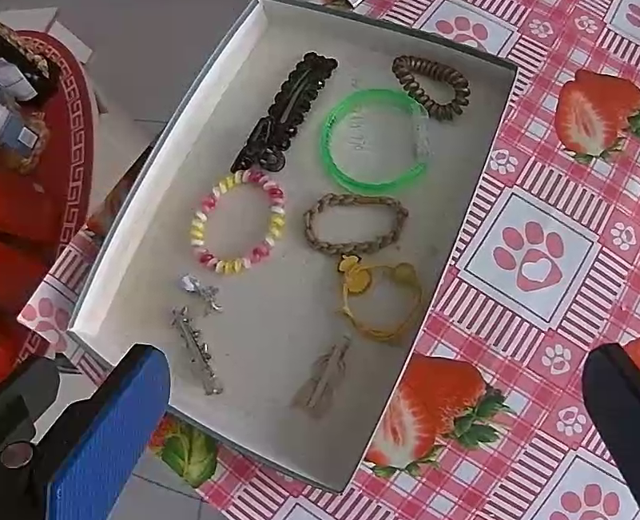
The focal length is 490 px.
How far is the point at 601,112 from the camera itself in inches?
12.03

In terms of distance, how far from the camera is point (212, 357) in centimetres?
31.6

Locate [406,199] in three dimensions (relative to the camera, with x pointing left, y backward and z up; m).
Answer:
(-0.056, -0.313, 0.039)

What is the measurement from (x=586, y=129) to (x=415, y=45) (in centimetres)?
13.8

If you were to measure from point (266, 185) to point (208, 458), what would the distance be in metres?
0.188

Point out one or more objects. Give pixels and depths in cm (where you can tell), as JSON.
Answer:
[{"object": "desk", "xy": [628, 160], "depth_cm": 29.3}, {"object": "bead bracelet", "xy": [238, 222]}, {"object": "black clip", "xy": [282, 113], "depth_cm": 34.1}, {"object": "shallow white tray", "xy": [452, 192], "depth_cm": 30.8}, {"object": "green bangle", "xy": [376, 140]}]

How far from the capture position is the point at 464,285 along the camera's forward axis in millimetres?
301

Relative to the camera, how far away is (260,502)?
292 mm

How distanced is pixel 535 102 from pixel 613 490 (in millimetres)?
277

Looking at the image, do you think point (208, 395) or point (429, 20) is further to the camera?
point (429, 20)

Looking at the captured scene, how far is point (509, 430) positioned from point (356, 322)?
117 millimetres

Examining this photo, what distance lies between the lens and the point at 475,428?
0.279 meters

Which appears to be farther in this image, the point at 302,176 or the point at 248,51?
the point at 248,51

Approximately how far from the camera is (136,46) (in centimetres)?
110.5

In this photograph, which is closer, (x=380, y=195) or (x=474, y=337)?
(x=474, y=337)

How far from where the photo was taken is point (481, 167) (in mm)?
294

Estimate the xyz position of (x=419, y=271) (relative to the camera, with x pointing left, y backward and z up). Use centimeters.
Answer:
(-6.2, -30.1, -0.7)

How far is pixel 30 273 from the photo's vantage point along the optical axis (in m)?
0.546
